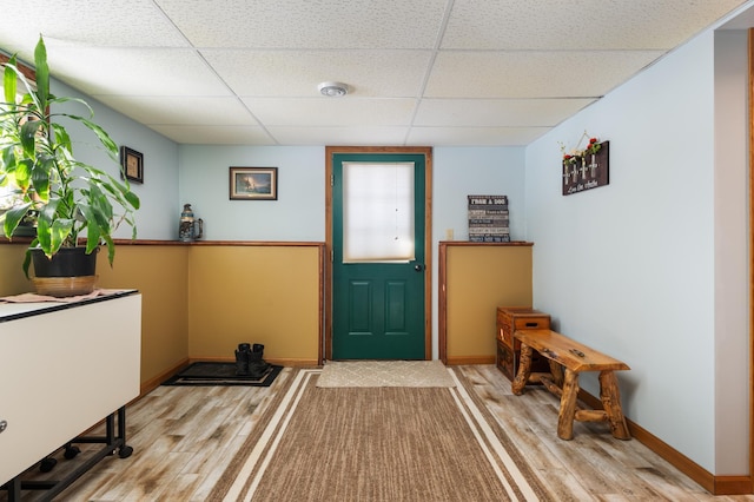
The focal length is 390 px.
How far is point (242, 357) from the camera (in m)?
3.531
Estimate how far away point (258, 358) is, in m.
3.609
